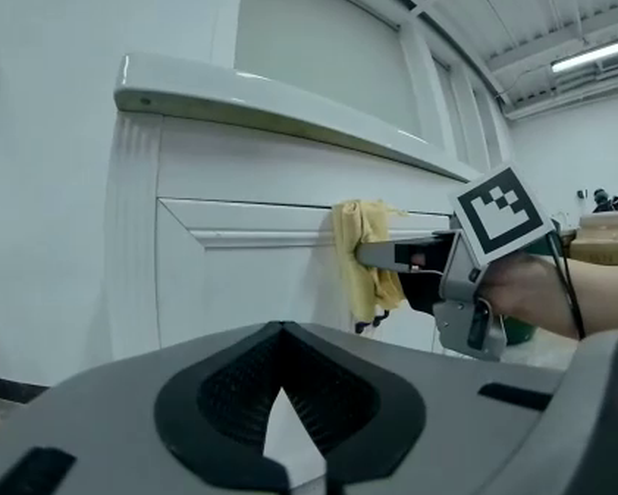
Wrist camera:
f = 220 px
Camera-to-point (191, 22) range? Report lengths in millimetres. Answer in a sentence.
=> The depth is 522 mm.
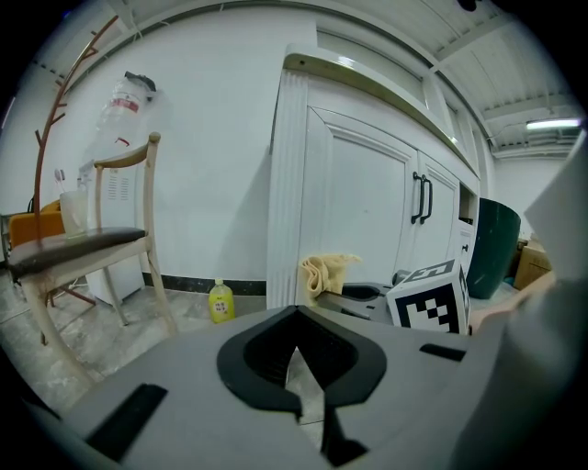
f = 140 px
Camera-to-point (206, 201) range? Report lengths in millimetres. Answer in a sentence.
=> The depth is 623 mm.
